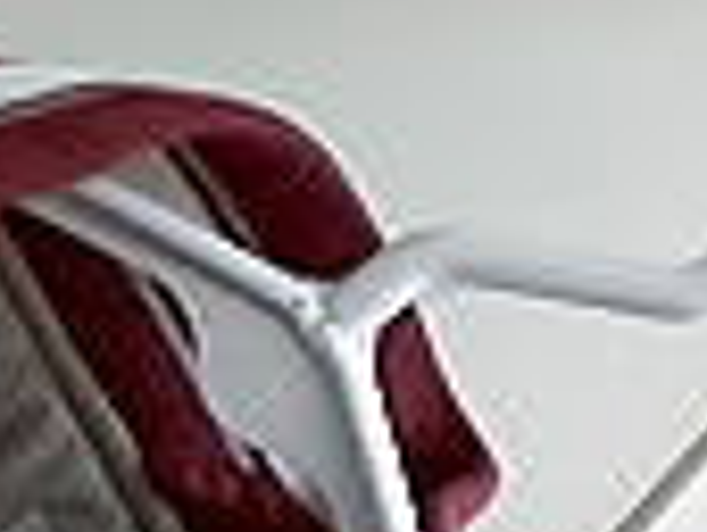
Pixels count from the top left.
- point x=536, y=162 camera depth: 13 inches
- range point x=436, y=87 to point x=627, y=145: 3 inches
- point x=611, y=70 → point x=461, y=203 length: 4 inches
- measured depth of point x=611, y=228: 13 inches
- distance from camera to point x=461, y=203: 13 inches
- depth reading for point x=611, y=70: 14 inches
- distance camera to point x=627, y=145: 13 inches
